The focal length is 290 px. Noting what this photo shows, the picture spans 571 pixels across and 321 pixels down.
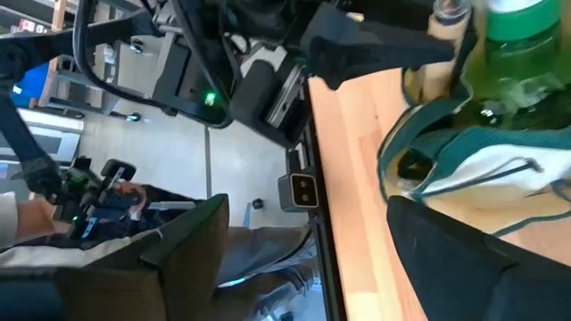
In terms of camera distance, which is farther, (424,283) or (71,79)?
(71,79)

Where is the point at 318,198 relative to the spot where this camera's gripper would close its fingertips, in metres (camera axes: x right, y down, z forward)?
(0.033, 0.033, 0.275)

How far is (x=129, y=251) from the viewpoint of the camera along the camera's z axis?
64 mm

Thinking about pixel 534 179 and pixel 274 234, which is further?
pixel 274 234

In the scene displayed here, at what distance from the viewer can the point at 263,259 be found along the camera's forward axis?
80.5 centimetres

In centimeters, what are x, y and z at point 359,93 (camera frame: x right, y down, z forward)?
(9.6, -8.6, 37.5)

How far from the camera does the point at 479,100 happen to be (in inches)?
6.96

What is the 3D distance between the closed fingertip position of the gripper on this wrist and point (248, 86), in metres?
0.091

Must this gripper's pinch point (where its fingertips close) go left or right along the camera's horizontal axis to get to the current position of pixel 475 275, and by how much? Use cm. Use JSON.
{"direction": "right", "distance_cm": 3.2}

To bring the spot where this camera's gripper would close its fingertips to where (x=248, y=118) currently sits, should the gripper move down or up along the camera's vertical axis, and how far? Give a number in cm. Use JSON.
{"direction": "up", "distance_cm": 4.2}

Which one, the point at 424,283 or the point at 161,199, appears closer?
the point at 424,283

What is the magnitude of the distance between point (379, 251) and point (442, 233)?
270 mm

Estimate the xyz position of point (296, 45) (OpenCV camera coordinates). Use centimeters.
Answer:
(0.7, -6.9, 17.5)

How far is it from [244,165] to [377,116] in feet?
5.402

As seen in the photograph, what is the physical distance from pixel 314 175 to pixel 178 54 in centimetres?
23.3

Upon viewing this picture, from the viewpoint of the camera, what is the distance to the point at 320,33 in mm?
163

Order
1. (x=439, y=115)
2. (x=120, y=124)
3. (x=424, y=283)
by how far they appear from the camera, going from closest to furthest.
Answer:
(x=424, y=283)
(x=439, y=115)
(x=120, y=124)

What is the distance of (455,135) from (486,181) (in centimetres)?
3.8

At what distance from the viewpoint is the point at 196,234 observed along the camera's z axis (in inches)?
2.96

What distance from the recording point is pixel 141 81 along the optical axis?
3484 millimetres

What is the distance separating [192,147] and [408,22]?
2.542 m

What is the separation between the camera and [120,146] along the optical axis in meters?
4.053

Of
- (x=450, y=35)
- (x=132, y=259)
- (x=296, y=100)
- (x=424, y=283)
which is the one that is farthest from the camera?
(x=296, y=100)

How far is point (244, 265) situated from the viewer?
76.3cm

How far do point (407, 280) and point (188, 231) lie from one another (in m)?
0.290

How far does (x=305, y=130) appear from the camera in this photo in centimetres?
43.2

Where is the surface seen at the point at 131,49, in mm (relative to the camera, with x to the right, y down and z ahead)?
(-2046, -1469, 3844)
